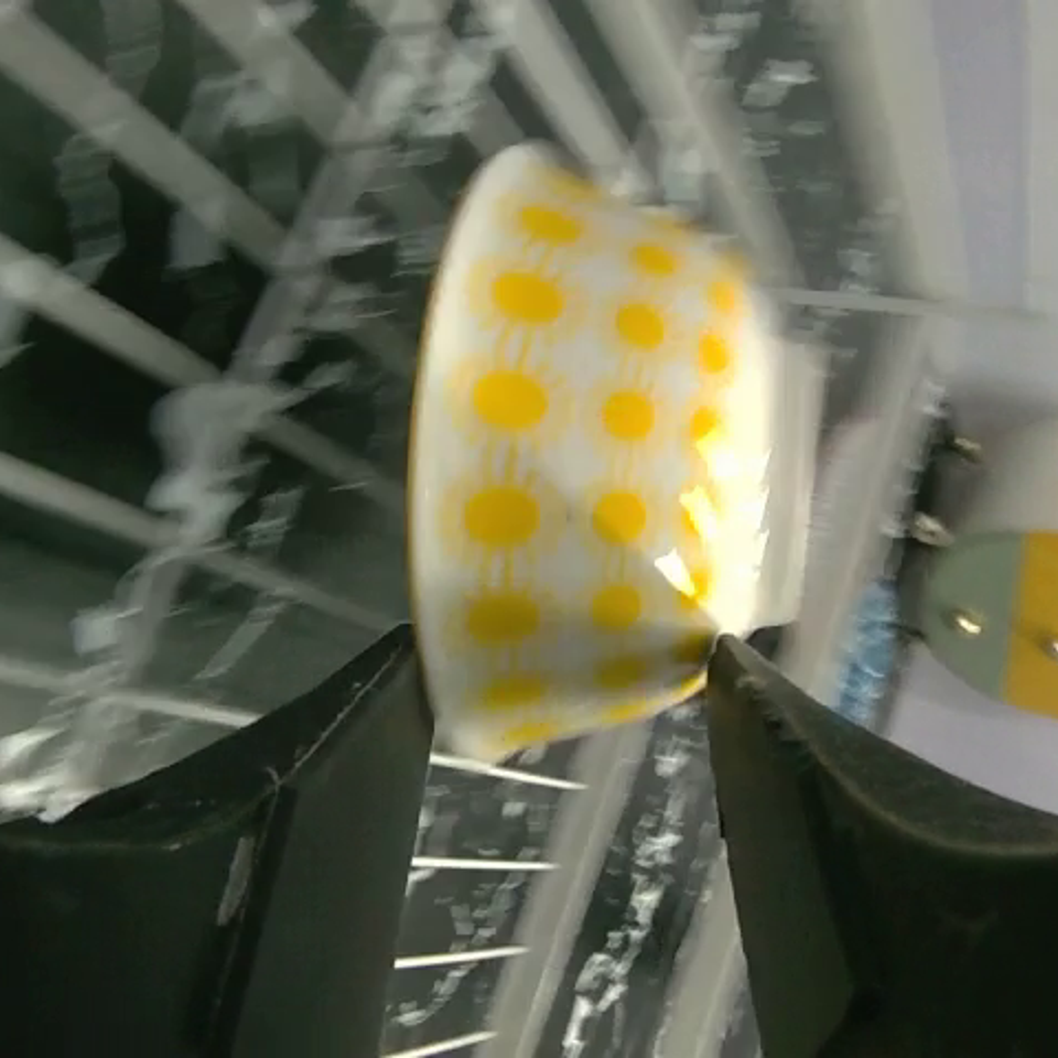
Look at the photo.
How much length does the yellow-dotted bowl have? Reply in plain English.
Measured along its longest side, the yellow-dotted bowl is about 89 mm.
